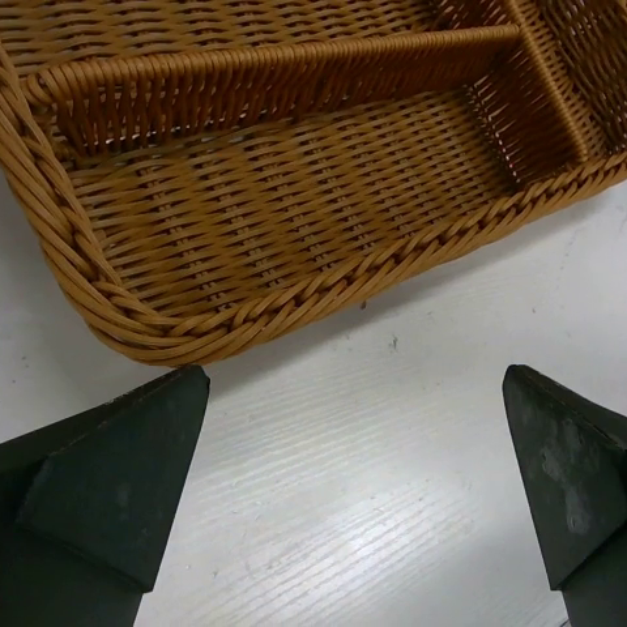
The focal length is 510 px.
Input: Advance the TCP 0.3 metres along its approach direction: would it remain short of the wicker tray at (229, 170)?
Output: no
Input: Before grasping the wicker tray, does the gripper need to go left?
Output: yes
